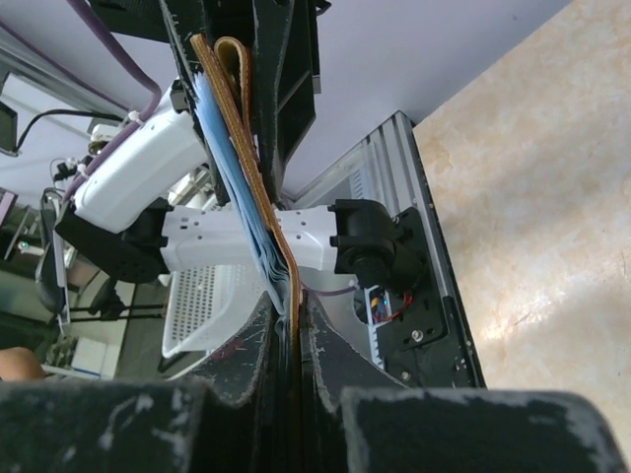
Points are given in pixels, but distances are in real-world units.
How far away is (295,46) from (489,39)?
1.877 ft

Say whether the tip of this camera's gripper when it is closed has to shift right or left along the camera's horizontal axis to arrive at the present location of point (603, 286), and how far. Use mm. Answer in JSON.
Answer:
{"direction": "right", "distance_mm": 275}

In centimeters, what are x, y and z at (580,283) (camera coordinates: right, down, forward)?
(25.6, 4.5, 41.4)

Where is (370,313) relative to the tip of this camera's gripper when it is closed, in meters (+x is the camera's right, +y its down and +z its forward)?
(0.085, 0.088, 0.458)

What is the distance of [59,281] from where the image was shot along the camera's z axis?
1.843ft

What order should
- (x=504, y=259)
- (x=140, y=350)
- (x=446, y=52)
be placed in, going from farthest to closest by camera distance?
(x=140, y=350) > (x=446, y=52) > (x=504, y=259)

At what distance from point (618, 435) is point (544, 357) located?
83 mm

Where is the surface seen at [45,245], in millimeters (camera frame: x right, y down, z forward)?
(-409, 14, 632)

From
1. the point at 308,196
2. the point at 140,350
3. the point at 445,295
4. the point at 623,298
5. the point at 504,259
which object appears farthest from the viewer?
the point at 140,350

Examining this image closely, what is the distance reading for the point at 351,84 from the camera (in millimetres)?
704

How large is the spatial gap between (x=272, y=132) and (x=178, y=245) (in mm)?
292

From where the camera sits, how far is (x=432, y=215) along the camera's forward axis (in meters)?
0.60

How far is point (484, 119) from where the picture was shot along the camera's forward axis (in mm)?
587

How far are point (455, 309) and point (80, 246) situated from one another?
1.381 ft

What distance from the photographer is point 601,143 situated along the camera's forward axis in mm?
451

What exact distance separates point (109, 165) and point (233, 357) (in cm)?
35.0

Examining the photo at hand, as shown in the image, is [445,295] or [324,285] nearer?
[445,295]

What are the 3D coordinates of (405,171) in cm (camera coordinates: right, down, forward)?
(14.0, -10.1, 67.0)

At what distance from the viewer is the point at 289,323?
0.371ft

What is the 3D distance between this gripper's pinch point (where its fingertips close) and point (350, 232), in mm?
334

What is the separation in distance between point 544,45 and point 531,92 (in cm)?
6.9

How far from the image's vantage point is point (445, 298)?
524mm

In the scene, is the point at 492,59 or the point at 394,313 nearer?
the point at 394,313

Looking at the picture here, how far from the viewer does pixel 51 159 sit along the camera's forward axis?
11.224 ft

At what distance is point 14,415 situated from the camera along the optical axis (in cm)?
3.1

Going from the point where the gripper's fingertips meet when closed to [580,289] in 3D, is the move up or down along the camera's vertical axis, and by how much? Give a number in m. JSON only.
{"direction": "down", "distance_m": 0.029}

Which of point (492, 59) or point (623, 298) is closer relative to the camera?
point (623, 298)
